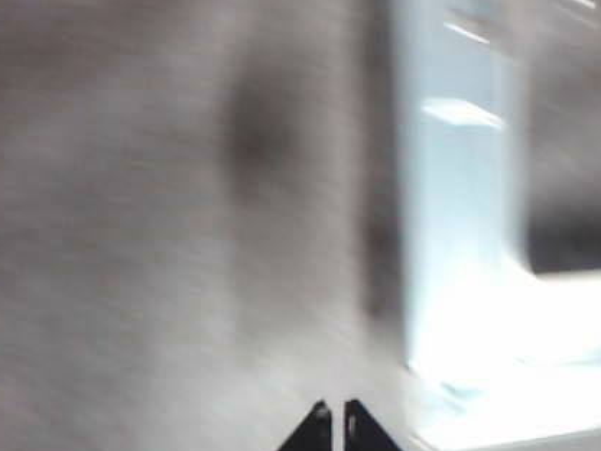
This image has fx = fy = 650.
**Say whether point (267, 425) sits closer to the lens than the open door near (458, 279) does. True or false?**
False

